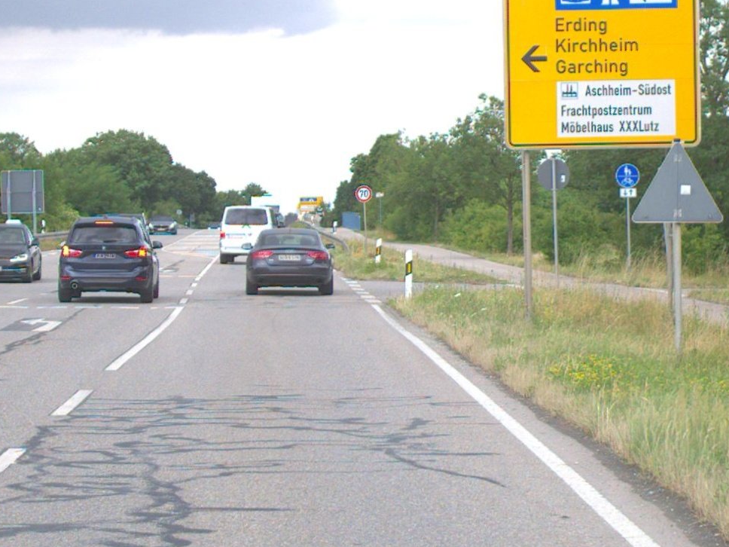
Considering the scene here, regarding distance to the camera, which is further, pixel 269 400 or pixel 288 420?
pixel 269 400

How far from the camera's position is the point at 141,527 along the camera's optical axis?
12.8 meters

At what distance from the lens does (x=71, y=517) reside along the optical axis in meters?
13.2

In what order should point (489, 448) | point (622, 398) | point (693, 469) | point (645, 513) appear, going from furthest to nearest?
point (622, 398), point (489, 448), point (693, 469), point (645, 513)

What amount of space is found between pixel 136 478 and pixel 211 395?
7.18 metres

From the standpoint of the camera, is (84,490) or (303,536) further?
(84,490)

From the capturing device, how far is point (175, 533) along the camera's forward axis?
490 inches

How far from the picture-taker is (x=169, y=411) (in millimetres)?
20408

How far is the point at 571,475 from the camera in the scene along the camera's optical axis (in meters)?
15.4

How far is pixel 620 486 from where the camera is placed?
14738 mm

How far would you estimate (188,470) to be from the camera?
1574 centimetres

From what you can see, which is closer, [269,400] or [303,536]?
[303,536]

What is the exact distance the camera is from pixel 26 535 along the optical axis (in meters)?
12.5

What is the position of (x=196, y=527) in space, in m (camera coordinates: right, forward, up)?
(-0.83, 12.76, -1.25)

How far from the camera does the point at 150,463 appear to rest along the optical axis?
16062 millimetres

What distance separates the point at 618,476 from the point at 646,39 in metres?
19.7

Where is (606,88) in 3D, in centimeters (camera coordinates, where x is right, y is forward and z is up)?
(323, 3441, 244)

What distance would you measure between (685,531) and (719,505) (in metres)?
0.68

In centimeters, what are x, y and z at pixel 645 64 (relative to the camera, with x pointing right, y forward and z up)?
(375, 3440, 276)

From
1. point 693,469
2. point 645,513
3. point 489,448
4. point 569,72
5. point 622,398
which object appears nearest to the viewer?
point 645,513

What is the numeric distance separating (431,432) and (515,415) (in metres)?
1.65

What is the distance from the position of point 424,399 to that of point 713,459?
7.60 meters

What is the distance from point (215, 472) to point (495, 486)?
1.84 metres
